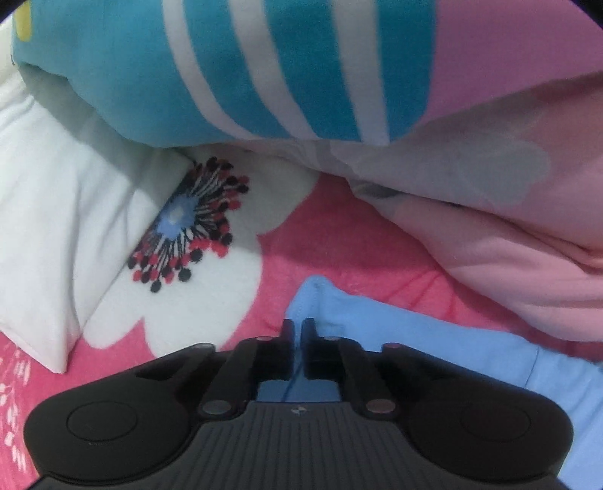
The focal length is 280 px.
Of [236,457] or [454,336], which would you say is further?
[454,336]

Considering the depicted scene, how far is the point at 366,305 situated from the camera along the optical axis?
5.46 inches

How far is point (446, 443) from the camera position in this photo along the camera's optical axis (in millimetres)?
45

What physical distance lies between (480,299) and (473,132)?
0.088 m

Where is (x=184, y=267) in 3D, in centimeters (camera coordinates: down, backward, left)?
(0.6, -17.0, 7.3)

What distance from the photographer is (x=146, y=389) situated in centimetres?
6.2

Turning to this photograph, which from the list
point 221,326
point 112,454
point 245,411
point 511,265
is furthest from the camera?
point 221,326

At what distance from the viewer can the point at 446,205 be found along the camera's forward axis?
0.130 metres

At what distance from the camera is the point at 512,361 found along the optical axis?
0.108 m

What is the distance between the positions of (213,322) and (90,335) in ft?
0.330

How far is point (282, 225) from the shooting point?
6.77 inches

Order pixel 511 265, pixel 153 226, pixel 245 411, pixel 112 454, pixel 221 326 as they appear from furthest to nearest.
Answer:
pixel 153 226
pixel 221 326
pixel 511 265
pixel 245 411
pixel 112 454

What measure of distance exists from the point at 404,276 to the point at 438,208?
0.041 m

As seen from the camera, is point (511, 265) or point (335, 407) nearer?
point (335, 407)

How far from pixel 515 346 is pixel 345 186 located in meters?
0.142

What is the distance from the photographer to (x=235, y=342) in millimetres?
142

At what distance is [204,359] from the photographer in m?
0.079

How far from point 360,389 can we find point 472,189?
0.096m

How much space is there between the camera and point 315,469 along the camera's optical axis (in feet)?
0.140

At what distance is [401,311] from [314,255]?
57mm

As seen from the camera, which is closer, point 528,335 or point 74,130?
point 528,335

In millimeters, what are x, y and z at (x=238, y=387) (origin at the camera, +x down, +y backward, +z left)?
(34, -69, 16)

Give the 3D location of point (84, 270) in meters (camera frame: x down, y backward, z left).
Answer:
(0.009, -0.163, 0.158)
